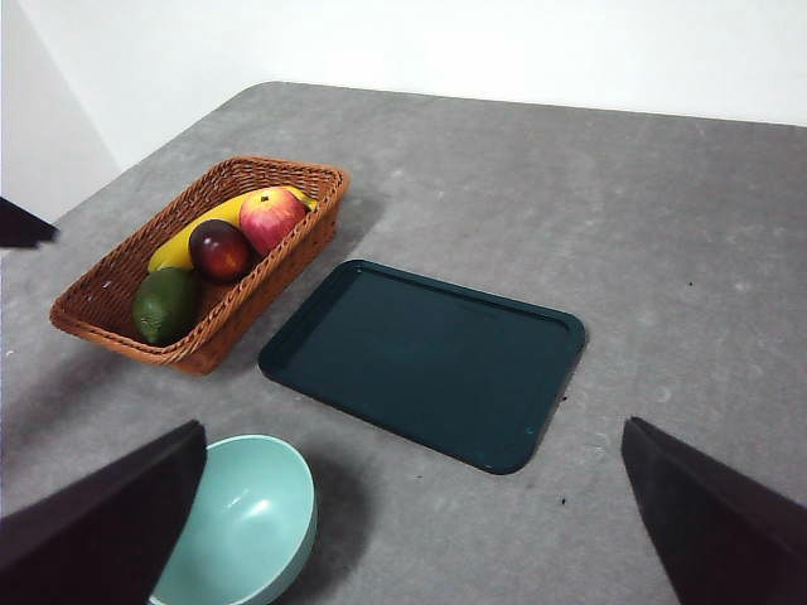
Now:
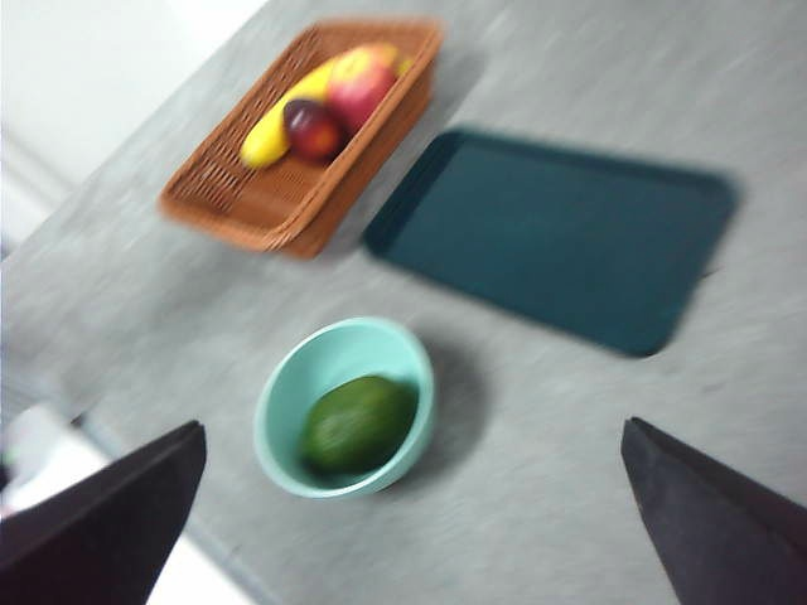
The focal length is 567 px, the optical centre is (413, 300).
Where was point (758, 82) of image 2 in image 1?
[601, 243]
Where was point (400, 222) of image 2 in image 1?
[297, 342]
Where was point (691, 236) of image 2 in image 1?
[549, 366]
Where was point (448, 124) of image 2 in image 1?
[349, 255]
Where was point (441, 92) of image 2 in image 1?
[346, 227]
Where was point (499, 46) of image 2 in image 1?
[396, 194]
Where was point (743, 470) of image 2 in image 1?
[592, 580]
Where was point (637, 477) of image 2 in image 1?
on the gripper
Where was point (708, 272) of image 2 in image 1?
[563, 398]
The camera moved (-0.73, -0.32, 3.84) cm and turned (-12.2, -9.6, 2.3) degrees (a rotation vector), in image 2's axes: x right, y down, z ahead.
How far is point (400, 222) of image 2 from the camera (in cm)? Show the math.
Same point in image 1: (297, 342)
Lens distortion: small
Without the rotation = (297, 342) rotated by (12.2, 9.6, -2.3) degrees = (393, 223)
Parallax in x = 393 - 400 = -7 px, too small to triangulate
Depth ≈ 49.8 cm
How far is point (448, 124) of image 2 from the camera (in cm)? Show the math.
Same point in image 1: (349, 255)
Lens distortion: small
Without the rotation = (349, 255) rotated by (12.2, 9.6, -2.3) degrees = (440, 131)
Parallax in x = 440 - 448 = -8 px, too small to triangulate
Depth ≈ 55.3 cm
